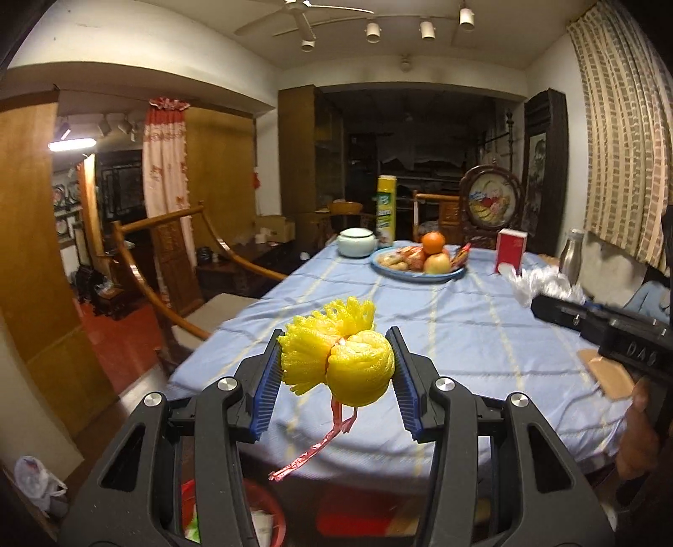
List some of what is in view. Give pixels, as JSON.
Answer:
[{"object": "yellow foam net", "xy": [336, 358]}]

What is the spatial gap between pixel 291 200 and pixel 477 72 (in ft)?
8.087

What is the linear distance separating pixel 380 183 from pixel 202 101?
184.6 centimetres

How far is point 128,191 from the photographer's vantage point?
2.742 metres

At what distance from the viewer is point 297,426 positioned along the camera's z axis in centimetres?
26.7

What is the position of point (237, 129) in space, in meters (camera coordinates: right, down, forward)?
(-1.006, -1.402, 2.184)

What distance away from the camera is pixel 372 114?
414.3 cm

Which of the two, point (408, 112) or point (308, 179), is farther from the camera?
point (408, 112)

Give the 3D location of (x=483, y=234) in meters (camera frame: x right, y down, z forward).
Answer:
(0.520, -0.126, 0.819)

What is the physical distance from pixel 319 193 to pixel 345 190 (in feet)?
4.858

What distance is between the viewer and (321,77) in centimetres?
218.4

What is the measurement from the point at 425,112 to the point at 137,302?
5.434 m

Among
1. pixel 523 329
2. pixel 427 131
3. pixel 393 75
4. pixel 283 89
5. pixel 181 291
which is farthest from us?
pixel 427 131

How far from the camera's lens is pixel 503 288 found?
2.105ft

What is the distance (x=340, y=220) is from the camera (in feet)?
8.578

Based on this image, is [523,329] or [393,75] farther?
[393,75]

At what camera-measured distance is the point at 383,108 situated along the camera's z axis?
380.7cm

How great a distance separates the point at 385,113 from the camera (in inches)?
159.29
